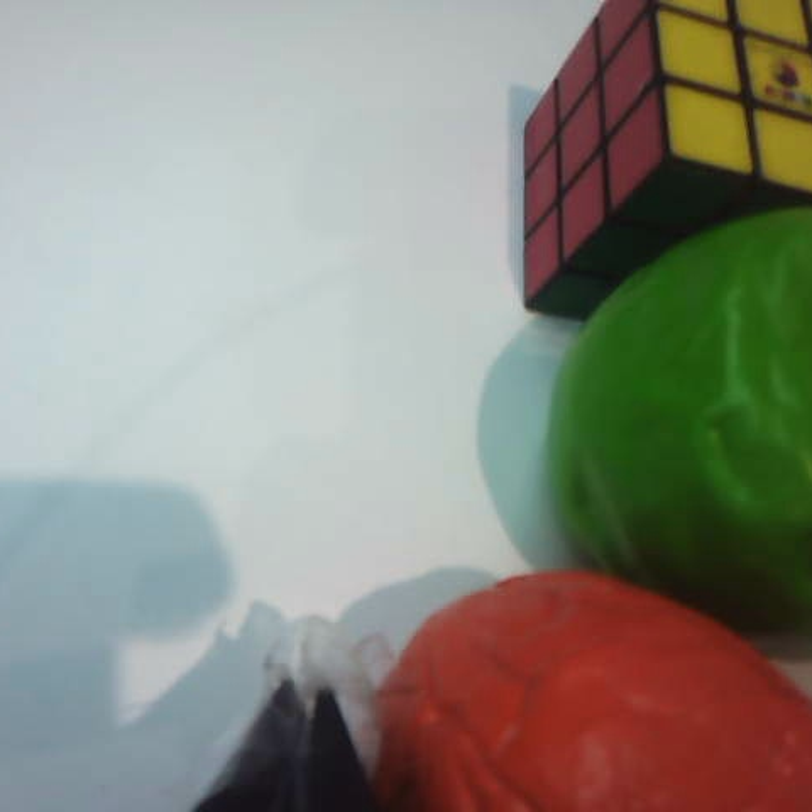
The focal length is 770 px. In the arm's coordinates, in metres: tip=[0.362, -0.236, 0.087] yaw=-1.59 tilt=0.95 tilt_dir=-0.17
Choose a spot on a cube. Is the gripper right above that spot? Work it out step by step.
Cube: at (691, 114)
Going straight down, the gripper lands at: (266, 728)
Offset right in the image ≈ 0.064 m
Offset up in the image ≈ 0.104 m
Image right, in the arm's axes = (cos(yaw), sin(yaw)) = (cos(-1.59), sin(-1.59)) = (-0.019, -1.000)
Image up, in the arm's axes = (-sin(yaw), cos(yaw)) = (1.000, -0.019)
Move = offset right · image right + offset up · image up = 0.064 · (-0.019, -1.000) + 0.104 · (1.000, -0.019) = (0.103, -0.066) m
New position = tip + move = (0.362, -0.236) + (0.103, -0.066) = (0.465, -0.302) m
Length of the move = √(0.103² + (-0.066)²) = 0.122 m
Lined up (within 0.02 m)? 0.122 ≥ 0.02, so no
